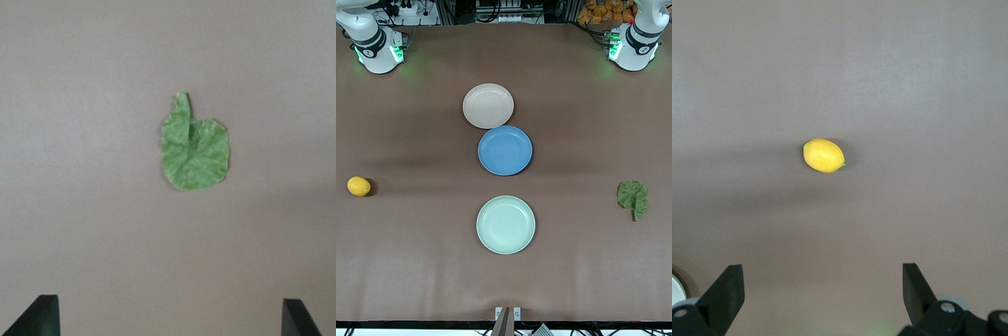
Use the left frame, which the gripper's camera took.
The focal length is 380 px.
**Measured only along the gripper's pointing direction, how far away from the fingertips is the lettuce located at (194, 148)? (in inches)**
16.4 inches

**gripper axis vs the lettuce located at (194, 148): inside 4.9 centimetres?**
no

